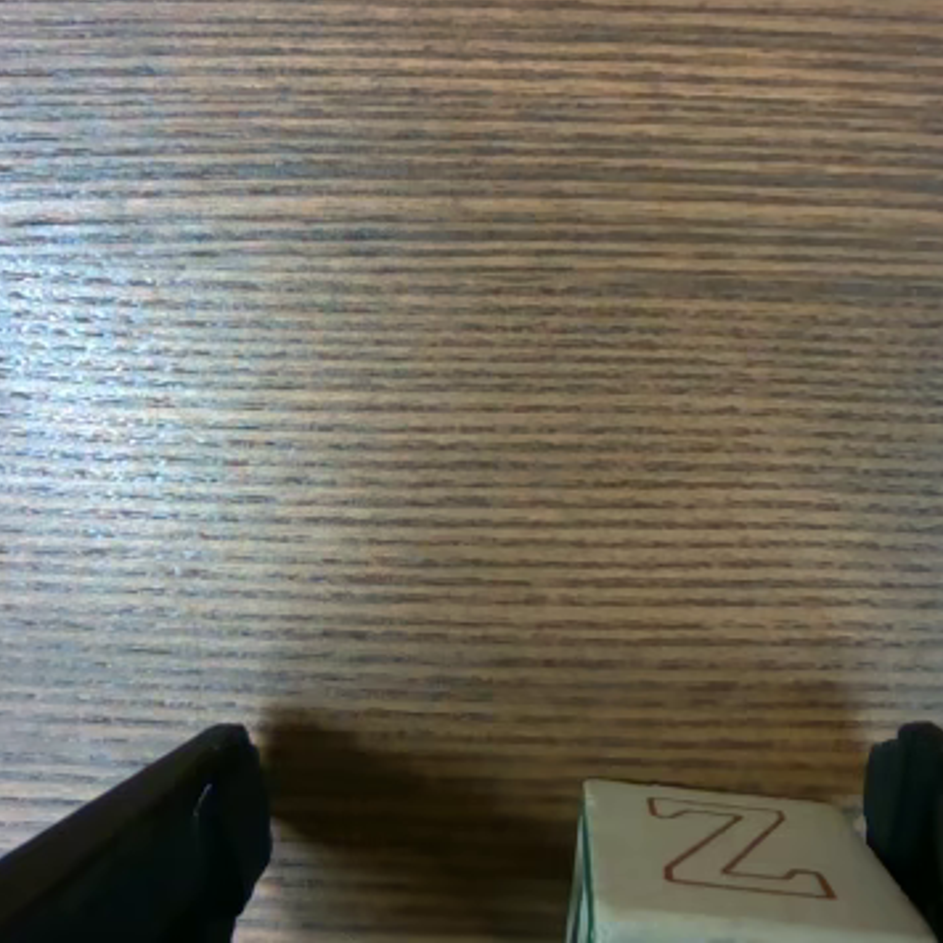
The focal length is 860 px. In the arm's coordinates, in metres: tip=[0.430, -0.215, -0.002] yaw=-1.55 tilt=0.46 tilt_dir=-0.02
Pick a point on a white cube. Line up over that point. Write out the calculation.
White cube: pixel (711, 867)
Going straight down, the gripper lands at: (572, 772)
Gap right in the picture ≈ 0.013 m
Gap up in the picture ≈ -0.004 m
Picture right, in the arm's axes = (cos(yaw), sin(yaw)) = (cos(-1.55), sin(-1.55)) = (0.021, -1.000)
Picture up, in the arm's axes = (-sin(yaw), cos(yaw)) = (1.000, 0.021)
Move = gap right * picture right + gap up * picture up = 0.013 * (0.021, -1.000) + (-0.004) * (1.000, 0.021) = (-0.004, -0.013) m
Target = tip + move = (0.430, -0.215) + (-0.004, -0.013) = (0.426, -0.228) m
Distance to move = sqrt((-0.004)^2 + (-0.013)^2) = 0.014 m
Already lined up (within 0.02 m)? 0.014 < 0.02, so yes
